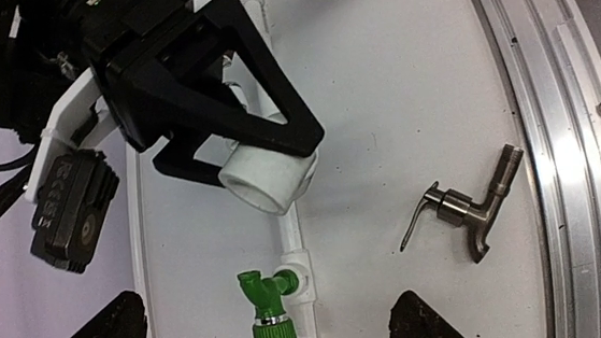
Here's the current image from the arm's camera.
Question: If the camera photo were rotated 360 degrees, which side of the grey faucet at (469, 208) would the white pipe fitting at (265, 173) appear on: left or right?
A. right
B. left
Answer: B

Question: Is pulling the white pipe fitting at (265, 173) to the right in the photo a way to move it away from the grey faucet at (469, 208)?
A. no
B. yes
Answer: A

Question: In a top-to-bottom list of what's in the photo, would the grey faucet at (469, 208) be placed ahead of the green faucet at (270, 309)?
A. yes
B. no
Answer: A

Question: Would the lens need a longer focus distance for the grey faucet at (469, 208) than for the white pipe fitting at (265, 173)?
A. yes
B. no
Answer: A

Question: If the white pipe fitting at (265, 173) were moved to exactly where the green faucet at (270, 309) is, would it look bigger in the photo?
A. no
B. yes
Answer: A

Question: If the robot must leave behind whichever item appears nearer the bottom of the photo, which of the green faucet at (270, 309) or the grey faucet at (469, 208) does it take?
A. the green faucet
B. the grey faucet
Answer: B

